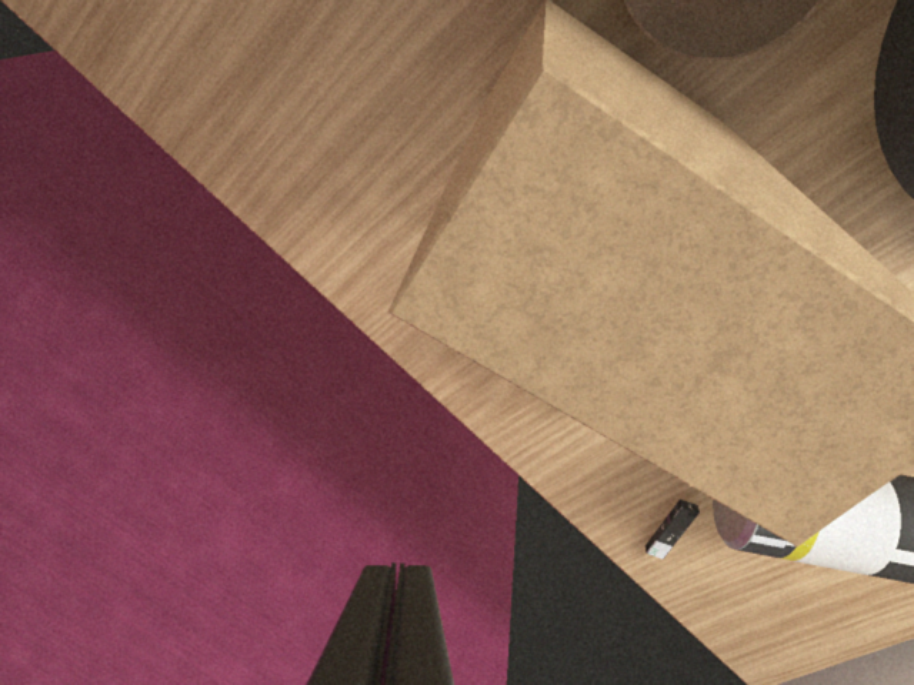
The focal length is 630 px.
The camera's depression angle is 58°.
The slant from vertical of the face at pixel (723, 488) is 90°.
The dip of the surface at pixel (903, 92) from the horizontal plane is 87°.
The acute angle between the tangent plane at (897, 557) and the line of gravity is 82°.
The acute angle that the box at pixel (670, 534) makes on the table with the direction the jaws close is 72°.
